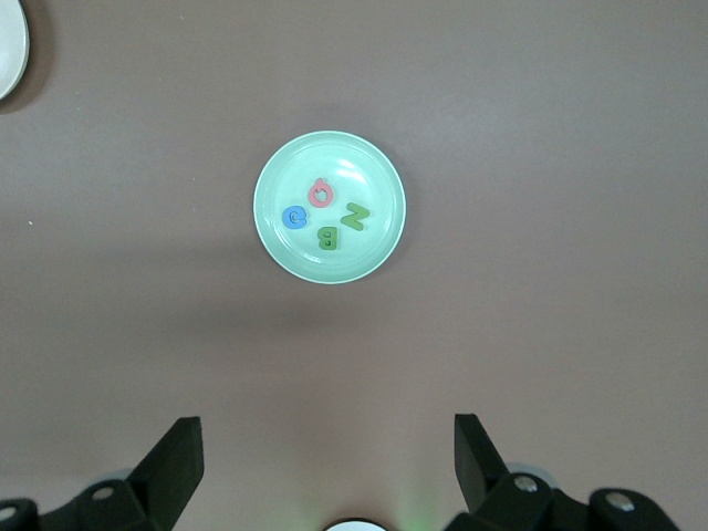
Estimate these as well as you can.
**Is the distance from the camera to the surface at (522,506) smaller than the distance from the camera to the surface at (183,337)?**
Yes.

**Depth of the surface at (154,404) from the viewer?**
About 25.5 inches.

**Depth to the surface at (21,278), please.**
About 24.3 inches.

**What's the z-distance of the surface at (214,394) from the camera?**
About 25.3 inches.

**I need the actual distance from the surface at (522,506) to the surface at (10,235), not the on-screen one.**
About 29.2 inches.

